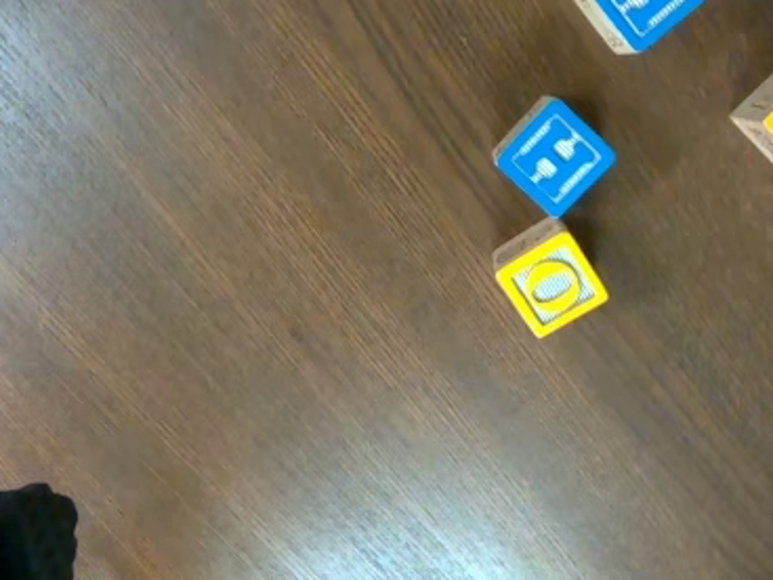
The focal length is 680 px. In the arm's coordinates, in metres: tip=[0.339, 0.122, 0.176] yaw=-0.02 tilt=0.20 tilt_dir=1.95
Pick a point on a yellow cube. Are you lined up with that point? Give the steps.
Yellow cube: at (545, 274)
Spot straight below the gripper: (444, 238)
Error right in the picture ≈ 0.037 m
Error up in the picture ≈ -0.006 m
Picture right, in the arm's axes = (cos(yaw), sin(yaw)) = (cos(-0.02), sin(-0.02)) = (1.000, -0.020)
Picture up, in the arm's axes = (-sin(yaw), cos(yaw)) = (0.020, 1.000)
Move = error right × picture right + error up × picture up = 0.037 × (1.000, -0.020) + (-0.006) × (0.020, 1.000) = (0.037, -0.007) m
New position = tip + move = (0.339, 0.122) + (0.037, -0.007) = (0.376, 0.115) m
Distance to move = √(0.037² + (-0.007)²) = 0.038 m
Lined up (within 0.02 m)? 0.038 ≥ 0.02, so no
